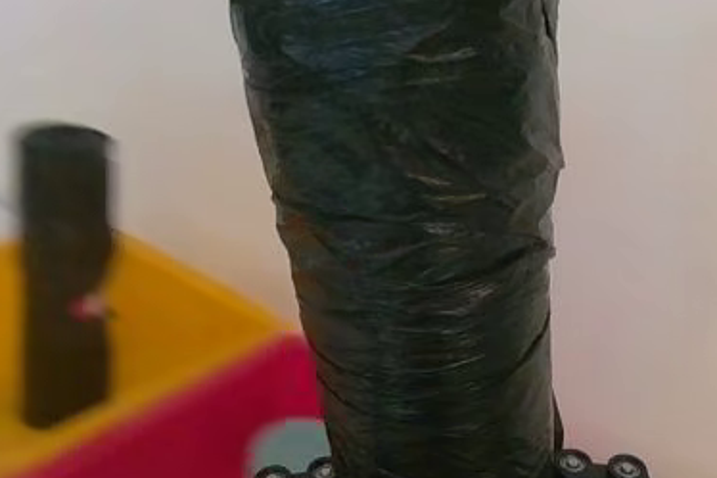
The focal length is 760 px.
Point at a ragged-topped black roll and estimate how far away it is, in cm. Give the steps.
Position in the image: (60, 160)
Endpoints: (21, 275), (106, 274)
Size in the image = √((106 - 21)² + (275 - 274)²) = 85 px
Actual size ≈ 4.0 cm
Distance from the camera = focal length × actual size / size in the image = 760 × 4.0 / 85 = 35.8 cm
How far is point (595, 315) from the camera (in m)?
0.391
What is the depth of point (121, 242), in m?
0.478
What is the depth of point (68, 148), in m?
0.351
